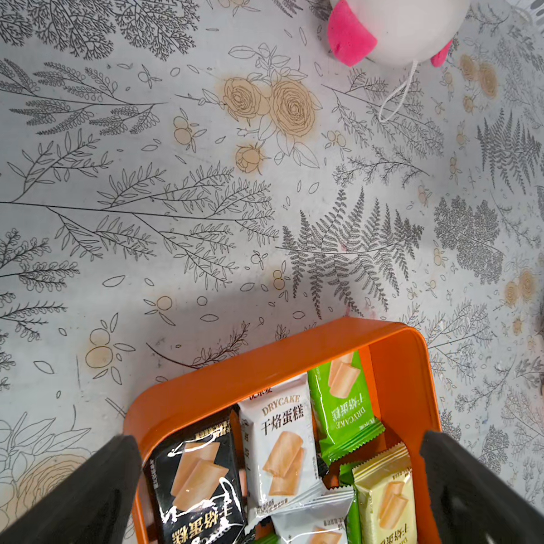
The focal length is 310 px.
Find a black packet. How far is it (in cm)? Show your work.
Location: (212, 522)
Edge pixels: (153, 492), (239, 476)
Size in the image = √((239 − 153)² + (492 − 476)²) = 87 px
Actual size ≈ 4.3 cm
Depth = focal length × actual size / size in the image = 310 × 4.3 / 87 = 15.3 cm
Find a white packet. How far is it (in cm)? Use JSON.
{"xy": [285, 482], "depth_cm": 17.5}
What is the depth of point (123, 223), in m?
0.173
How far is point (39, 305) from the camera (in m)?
0.154
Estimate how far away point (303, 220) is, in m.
0.232
